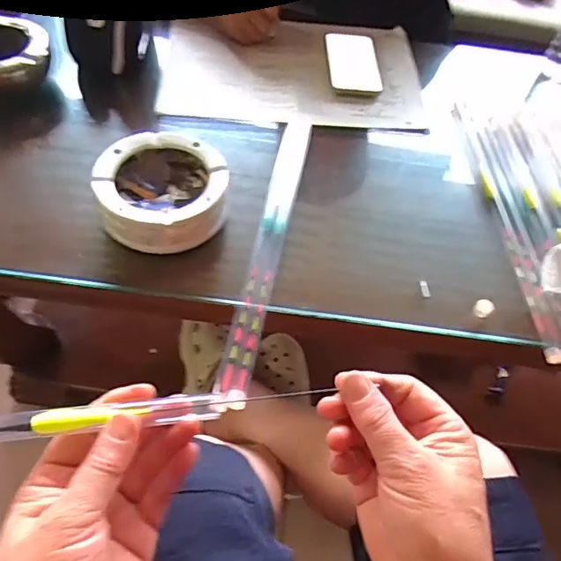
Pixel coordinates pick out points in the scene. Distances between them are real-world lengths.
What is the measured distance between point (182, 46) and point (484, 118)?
0.473 meters

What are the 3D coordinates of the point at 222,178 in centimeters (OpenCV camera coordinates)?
(-6.3, -11.1, 55.7)

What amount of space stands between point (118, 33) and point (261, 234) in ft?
1.176

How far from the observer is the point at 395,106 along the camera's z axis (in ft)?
2.432

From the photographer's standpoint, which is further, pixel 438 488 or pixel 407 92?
pixel 407 92

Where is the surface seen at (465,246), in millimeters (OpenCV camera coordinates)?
(220, -40, 607)

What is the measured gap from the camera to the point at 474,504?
269 millimetres

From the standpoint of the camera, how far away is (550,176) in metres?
0.663

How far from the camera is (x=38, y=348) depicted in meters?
0.792

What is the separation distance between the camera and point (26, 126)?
28.95 inches

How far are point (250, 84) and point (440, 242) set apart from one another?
37.4 cm

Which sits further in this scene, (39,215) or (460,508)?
(39,215)

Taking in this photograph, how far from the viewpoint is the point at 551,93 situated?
33.06 inches

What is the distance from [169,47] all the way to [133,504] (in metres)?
0.712

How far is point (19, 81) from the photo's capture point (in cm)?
66.4

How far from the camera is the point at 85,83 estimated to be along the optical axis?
72.0cm

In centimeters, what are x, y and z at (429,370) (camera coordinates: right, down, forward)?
(26.7, 16.1, 91.9)

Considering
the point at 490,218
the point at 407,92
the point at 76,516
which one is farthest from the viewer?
the point at 407,92

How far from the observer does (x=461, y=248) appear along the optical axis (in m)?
0.606

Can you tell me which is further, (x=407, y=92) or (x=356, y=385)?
(x=407, y=92)

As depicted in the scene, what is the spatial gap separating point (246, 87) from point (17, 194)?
1.192 feet

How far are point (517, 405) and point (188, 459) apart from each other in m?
0.843

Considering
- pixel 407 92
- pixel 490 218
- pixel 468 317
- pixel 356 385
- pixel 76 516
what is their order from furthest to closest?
pixel 407 92 > pixel 490 218 > pixel 468 317 > pixel 356 385 > pixel 76 516
